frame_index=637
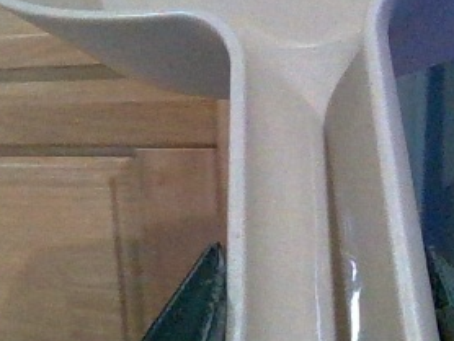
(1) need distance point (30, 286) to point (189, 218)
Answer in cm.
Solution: 17.2 cm
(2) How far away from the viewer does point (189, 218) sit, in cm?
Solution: 54.5 cm
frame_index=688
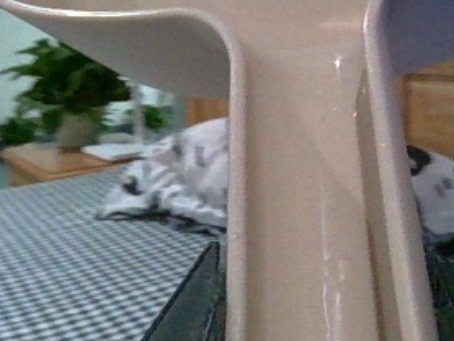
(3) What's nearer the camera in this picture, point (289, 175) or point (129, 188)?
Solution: point (289, 175)
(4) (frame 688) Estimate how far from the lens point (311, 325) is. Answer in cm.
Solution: 9.2 cm
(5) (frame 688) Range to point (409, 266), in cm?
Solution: 8.1 cm
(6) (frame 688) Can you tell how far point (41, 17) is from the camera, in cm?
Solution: 13.8 cm
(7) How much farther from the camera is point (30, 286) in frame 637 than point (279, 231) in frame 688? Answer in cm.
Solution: 50.4 cm
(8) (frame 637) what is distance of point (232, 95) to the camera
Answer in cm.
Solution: 11.0 cm
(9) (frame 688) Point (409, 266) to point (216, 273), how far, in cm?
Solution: 2.5 cm
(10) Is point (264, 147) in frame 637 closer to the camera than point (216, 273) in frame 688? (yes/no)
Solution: no
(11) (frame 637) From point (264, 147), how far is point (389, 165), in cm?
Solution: 2.4 cm
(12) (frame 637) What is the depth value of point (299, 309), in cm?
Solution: 9.7 cm
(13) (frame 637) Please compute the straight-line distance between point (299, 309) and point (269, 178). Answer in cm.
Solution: 2.1 cm
